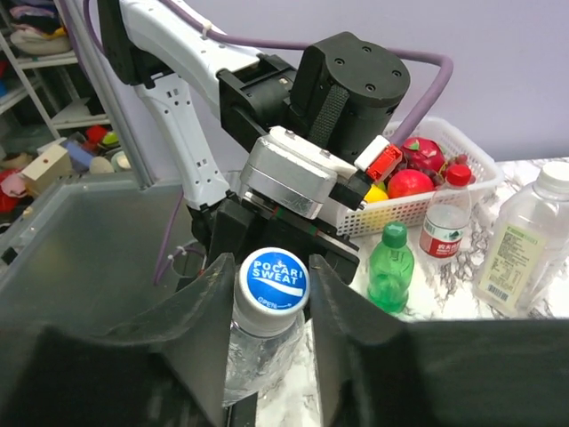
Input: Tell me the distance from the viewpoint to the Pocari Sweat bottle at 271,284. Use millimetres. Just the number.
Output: 129
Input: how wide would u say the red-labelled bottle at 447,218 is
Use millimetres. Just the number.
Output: 60
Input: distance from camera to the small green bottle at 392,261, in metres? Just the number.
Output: 0.461
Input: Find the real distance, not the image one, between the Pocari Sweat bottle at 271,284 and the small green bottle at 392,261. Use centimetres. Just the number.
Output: 36.4
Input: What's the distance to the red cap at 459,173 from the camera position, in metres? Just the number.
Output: 0.490
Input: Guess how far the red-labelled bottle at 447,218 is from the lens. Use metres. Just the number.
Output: 0.529
